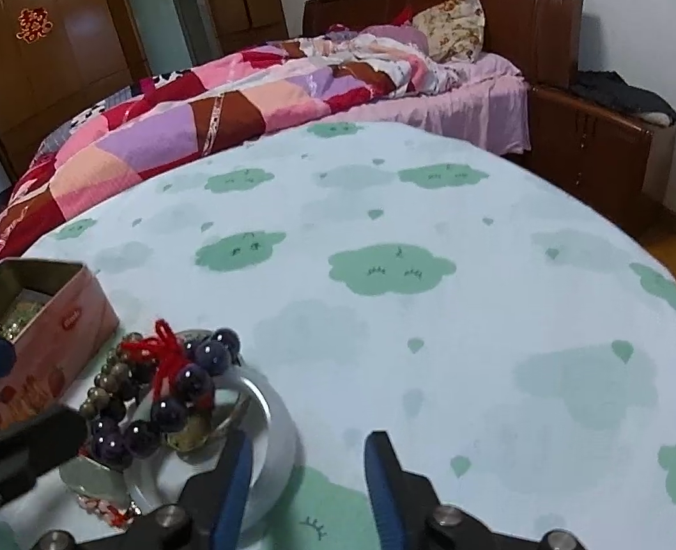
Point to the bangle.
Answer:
[280, 439]

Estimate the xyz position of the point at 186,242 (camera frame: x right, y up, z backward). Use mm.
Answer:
(-114, 28, -282)

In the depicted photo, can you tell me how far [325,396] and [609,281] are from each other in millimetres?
164

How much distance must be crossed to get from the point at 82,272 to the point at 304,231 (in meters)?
0.144

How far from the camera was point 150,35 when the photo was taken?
2.983 metres

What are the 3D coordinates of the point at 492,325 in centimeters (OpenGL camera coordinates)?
(7.2, -2.1, -17.2)

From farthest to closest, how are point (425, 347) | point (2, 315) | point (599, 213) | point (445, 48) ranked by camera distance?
1. point (445, 48)
2. point (599, 213)
3. point (2, 315)
4. point (425, 347)

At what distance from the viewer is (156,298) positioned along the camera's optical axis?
0.770 ft

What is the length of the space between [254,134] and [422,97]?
0.554 m

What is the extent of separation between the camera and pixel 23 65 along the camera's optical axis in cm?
196.1

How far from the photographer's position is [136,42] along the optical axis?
2.280 m

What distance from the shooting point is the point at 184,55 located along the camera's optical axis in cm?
330.2

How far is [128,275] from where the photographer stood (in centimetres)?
26.3

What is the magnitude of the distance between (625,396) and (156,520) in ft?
0.555

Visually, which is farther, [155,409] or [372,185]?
[372,185]

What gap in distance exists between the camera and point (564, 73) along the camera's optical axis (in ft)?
3.842

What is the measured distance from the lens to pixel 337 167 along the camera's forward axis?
333mm

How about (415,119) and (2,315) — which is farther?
(415,119)
